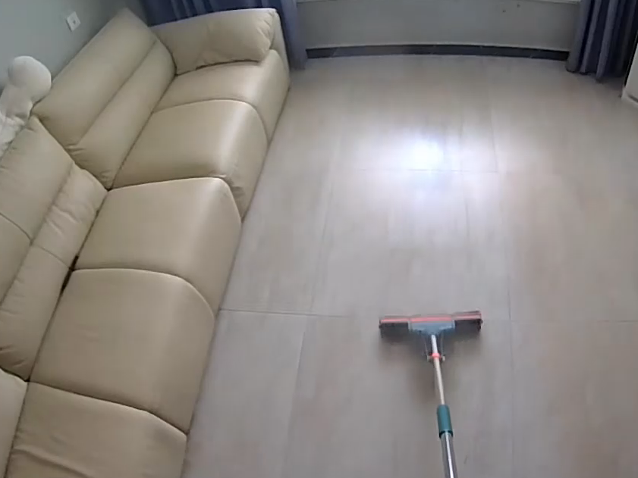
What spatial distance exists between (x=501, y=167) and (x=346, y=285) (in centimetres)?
98.4

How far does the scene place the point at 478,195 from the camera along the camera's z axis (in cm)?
209.4

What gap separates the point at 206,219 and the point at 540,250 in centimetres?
138.3

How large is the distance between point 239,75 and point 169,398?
5.383ft

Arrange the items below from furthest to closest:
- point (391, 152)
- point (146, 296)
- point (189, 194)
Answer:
point (391, 152) > point (189, 194) > point (146, 296)

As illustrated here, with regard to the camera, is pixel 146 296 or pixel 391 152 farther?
pixel 391 152

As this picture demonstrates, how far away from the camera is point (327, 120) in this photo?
2.590m

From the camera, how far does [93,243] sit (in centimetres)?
188.7

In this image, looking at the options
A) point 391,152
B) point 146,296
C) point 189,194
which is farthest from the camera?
point 391,152

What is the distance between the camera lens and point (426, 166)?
7.473 ft

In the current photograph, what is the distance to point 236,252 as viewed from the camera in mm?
2072

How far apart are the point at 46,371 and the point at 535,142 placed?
2463mm

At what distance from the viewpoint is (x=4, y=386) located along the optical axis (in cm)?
142.5

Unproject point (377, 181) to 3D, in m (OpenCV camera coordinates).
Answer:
(0.285, -0.283, 2.285)

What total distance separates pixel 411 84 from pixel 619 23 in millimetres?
1429

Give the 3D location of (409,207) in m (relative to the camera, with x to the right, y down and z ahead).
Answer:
(0.412, -0.144, 2.113)

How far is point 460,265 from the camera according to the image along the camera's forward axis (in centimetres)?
190.1

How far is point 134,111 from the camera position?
7.248ft

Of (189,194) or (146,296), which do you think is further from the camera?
(189,194)

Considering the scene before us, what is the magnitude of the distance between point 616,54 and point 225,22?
7.714 feet

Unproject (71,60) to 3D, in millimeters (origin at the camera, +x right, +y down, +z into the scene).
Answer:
(-1218, -862, 1918)

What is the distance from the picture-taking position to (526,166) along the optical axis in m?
2.105
